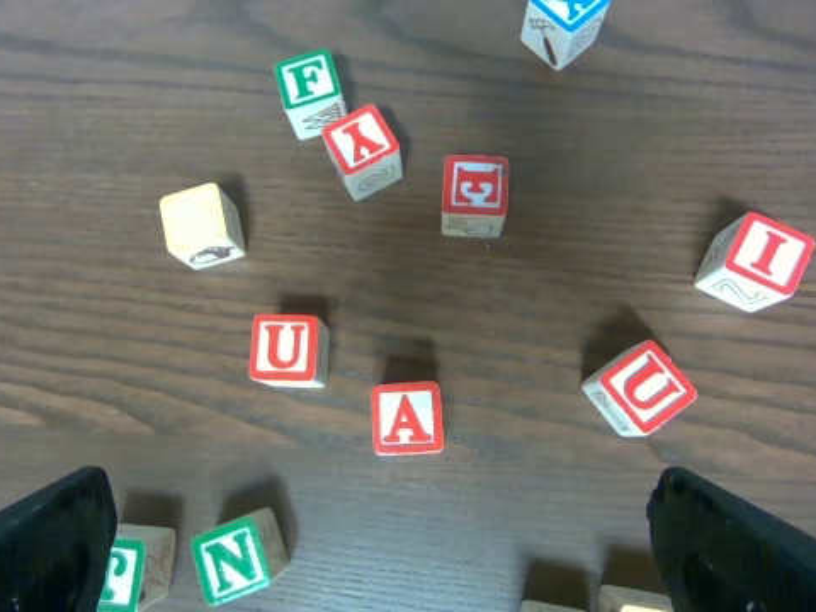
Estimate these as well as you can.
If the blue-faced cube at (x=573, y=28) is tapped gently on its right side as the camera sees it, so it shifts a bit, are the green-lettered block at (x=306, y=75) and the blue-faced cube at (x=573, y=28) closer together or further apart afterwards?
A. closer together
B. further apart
A.
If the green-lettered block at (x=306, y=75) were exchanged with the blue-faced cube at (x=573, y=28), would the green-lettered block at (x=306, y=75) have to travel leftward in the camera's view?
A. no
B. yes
A.
